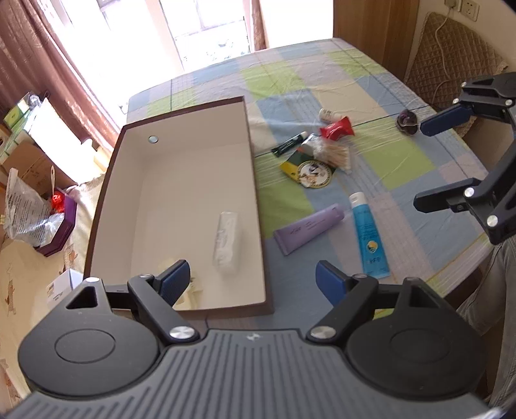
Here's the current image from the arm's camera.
Operator: Which of these is closer to the viewer: the purple case or the small white bottle?
Robot: small white bottle
Operator: Along whichever side is longest, how long is the white wrapped tube located at (225, 238), in cm? A rough figure will do. Digits only.
Robot: 9
Operator: Not the length, the width: how wide is the white wrapped tube located at (225, 238), in cm? A rough figure will do. Digits only.
Robot: 4
Operator: Compare the dark round trinket with the blue tube located at (367, 238): which one is closer to the camera?
Robot: blue tube
Operator: Farther one, the round badge or the white wrapped tube located at (225, 238)?
Robot: round badge
Operator: Can you tell me whether the purple tube located at (308, 228) or the dark green tube located at (289, 144) is closer to the camera?
Robot: purple tube
